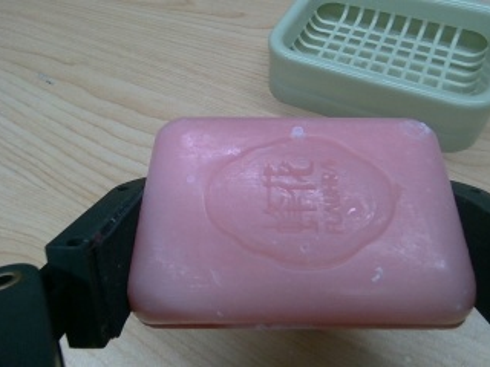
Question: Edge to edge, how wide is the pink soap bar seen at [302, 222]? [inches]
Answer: Somewhere near 1.9 inches.

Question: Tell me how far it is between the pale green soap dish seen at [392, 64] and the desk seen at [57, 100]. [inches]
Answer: Close to 8.4 inches.

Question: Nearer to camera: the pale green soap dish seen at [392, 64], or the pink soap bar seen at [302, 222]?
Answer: Closer: the pink soap bar

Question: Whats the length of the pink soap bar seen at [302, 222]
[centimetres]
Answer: I'd put the pink soap bar seen at [302, 222] at 7.1 centimetres.

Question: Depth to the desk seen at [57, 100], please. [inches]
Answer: I'd estimate 8.5 inches.

